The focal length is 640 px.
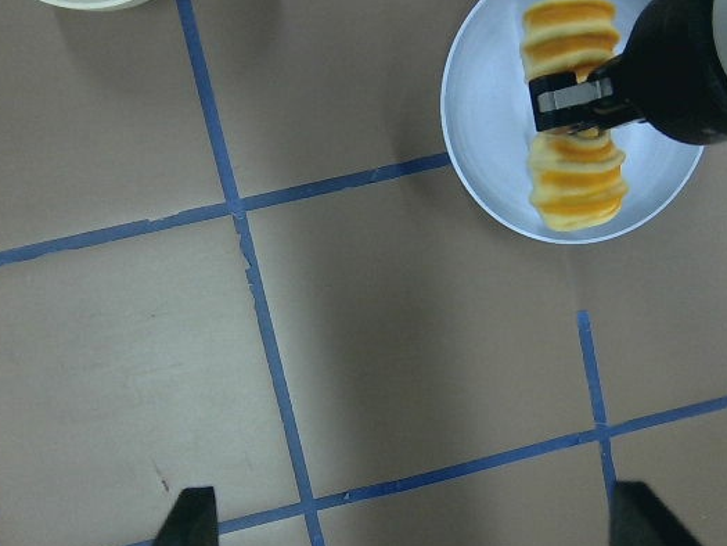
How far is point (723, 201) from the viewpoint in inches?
19.70

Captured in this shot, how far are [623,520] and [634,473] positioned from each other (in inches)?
17.14

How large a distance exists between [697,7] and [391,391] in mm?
336

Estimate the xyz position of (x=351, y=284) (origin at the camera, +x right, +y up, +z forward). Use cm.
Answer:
(-0.9, -0.9, 48.5)

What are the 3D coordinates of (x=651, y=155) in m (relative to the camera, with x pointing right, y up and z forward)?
(0.216, 0.088, 0.483)

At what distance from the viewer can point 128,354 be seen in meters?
0.477

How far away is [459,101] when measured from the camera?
46.2 centimetres

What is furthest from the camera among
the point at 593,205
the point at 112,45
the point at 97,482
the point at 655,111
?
the point at 97,482

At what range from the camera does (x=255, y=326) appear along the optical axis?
48.3cm

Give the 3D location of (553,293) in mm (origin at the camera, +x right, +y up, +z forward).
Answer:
(147, -16, 499)

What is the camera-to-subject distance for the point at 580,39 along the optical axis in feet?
1.164

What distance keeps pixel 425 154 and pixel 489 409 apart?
0.672 feet

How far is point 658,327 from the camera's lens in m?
0.510

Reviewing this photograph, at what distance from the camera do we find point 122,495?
0.492 m

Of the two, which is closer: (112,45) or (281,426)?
(112,45)

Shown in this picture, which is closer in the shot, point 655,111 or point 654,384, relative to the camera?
point 655,111

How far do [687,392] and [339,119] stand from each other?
352 millimetres

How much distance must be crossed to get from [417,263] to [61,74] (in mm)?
287

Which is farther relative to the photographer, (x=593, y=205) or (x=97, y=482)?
(x=97, y=482)

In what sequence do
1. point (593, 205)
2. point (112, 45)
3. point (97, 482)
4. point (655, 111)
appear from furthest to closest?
point (97, 482)
point (112, 45)
point (593, 205)
point (655, 111)

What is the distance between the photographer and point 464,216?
0.485m

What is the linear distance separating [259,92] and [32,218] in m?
0.186

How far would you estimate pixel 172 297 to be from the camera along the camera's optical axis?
474 millimetres
